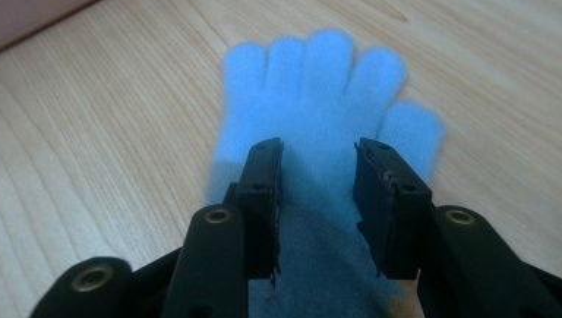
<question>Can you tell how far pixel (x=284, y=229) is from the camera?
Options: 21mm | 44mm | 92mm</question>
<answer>92mm</answer>
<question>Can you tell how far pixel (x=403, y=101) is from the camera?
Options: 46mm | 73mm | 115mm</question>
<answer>115mm</answer>
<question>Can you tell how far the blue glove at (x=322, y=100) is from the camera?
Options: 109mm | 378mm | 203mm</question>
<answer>109mm</answer>
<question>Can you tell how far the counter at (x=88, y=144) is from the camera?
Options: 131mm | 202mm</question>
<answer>131mm</answer>
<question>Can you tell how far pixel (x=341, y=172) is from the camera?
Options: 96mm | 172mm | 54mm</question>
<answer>96mm</answer>
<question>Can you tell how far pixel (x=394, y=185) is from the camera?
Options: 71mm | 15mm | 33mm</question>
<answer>71mm</answer>
